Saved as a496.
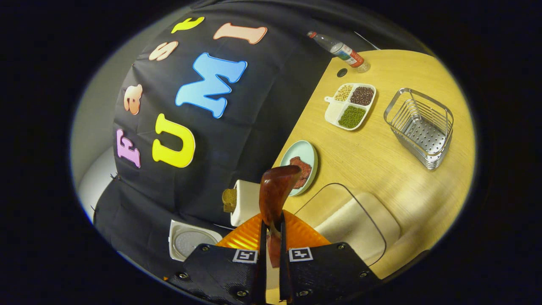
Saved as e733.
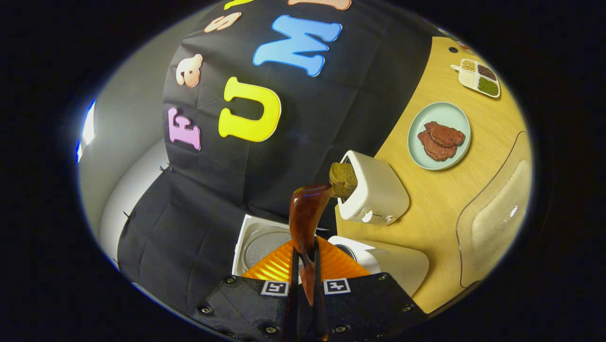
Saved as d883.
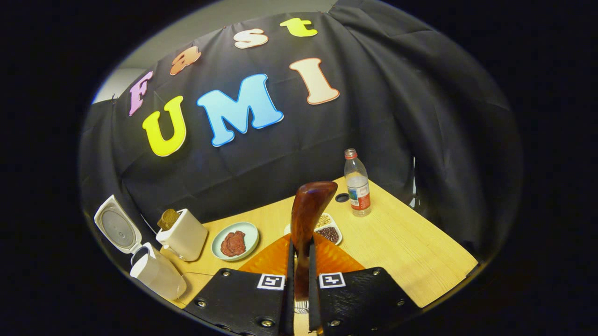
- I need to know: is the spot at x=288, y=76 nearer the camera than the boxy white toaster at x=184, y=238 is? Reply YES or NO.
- NO
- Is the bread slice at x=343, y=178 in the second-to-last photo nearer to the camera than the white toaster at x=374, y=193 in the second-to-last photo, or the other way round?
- the white toaster
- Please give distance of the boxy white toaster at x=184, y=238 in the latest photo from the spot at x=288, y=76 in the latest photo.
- 867 mm
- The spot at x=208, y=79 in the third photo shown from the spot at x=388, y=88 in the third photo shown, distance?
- 863 mm
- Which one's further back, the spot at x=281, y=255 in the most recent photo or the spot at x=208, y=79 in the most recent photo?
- the spot at x=208, y=79 in the most recent photo
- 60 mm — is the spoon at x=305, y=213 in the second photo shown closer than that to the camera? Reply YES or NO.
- NO
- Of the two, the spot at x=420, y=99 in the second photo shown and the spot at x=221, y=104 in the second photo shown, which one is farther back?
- the spot at x=221, y=104 in the second photo shown
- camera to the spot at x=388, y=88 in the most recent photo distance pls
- 501 mm
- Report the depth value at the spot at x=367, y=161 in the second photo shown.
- 407 mm
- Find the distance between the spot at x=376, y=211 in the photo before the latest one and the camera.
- 320 mm
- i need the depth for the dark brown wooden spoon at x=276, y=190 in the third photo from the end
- 91 mm
